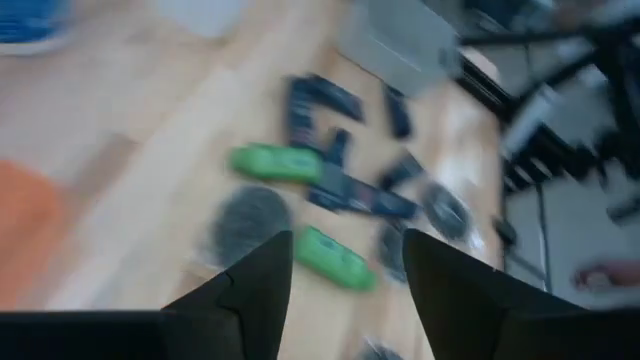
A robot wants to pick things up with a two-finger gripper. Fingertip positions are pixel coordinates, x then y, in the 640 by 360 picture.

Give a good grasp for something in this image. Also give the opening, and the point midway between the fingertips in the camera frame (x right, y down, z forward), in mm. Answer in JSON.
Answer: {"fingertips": [[312, 296], [348, 236]], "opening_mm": 82, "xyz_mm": [10, 87, 348]}

